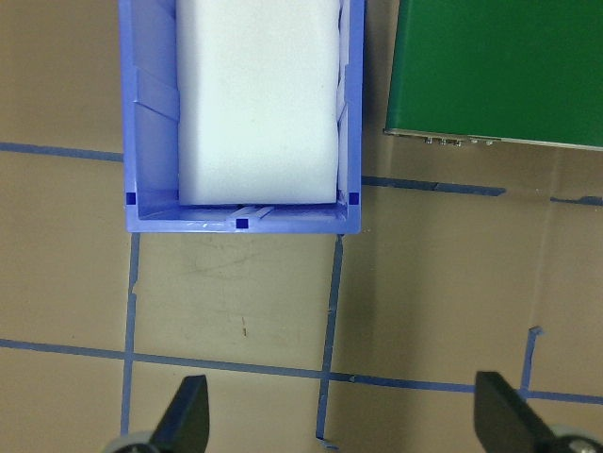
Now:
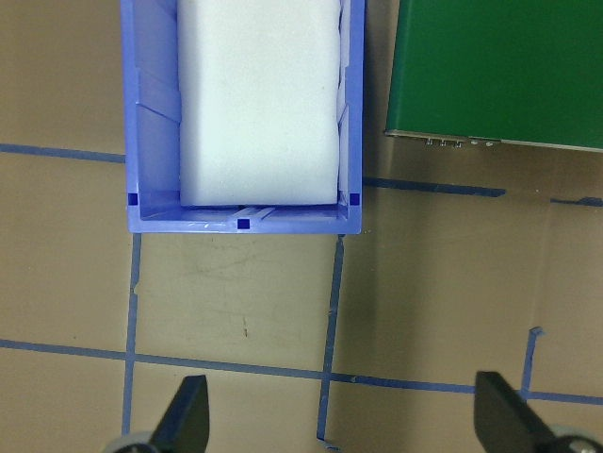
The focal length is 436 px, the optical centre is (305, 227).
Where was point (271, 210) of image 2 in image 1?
[270, 210]
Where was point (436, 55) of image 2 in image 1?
[436, 53]
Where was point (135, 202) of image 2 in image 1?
[133, 201]
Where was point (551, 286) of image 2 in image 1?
[551, 285]
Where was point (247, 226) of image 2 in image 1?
[245, 226]
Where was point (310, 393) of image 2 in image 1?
[309, 392]
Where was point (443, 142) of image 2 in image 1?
[442, 141]
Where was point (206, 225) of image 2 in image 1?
[205, 224]
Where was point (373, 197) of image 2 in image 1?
[372, 196]
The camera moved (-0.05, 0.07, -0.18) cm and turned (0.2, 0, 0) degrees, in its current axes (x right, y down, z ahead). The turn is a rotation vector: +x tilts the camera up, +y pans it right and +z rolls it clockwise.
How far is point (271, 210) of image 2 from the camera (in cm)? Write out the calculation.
In image 1: (270, 210)
Lens distortion: small
Corrected for the turn = (270, 210) rotated by (-0.2, 0, 0) degrees = (270, 212)
Disparity in y = 212 − 210 = 2 px, too small to triangulate
Depth by eye ≈ 45.7 cm
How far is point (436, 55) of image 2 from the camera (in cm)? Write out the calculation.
In image 1: (436, 53)
Lens distortion: small
Corrected for the turn = (436, 53) rotated by (-0.2, 0, 0) degrees = (436, 55)
Disparity in x = 436 − 436 = 0 px, too small to triangulate
Depth by eye ≈ 41.4 cm
